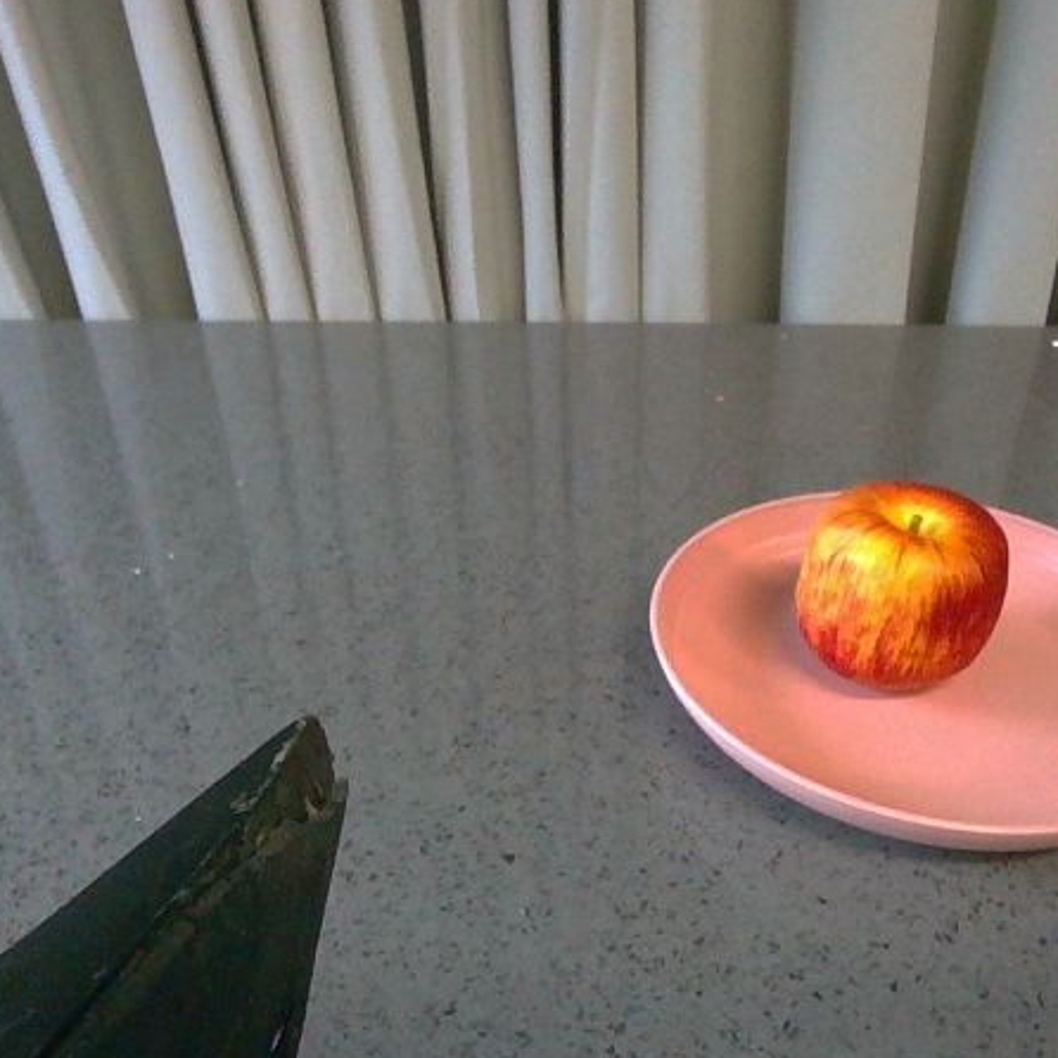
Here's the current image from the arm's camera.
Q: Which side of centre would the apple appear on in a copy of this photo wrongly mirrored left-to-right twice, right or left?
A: right
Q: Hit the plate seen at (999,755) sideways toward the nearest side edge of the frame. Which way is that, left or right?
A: right
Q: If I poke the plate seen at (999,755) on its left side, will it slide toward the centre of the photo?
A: no
